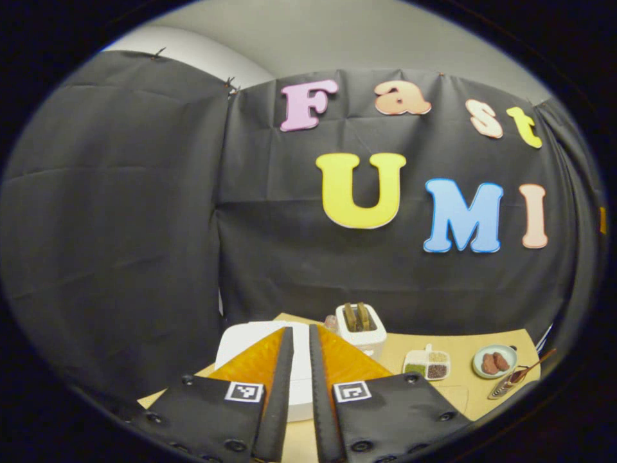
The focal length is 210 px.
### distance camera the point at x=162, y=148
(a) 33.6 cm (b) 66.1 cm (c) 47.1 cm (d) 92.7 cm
b

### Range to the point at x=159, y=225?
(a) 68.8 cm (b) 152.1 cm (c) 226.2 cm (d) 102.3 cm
a

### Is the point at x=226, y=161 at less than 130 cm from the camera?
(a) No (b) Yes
b

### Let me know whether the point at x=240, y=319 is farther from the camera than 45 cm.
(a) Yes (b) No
a

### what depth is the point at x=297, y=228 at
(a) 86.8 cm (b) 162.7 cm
a

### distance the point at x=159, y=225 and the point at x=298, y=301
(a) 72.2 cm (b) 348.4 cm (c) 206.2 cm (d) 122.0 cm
a

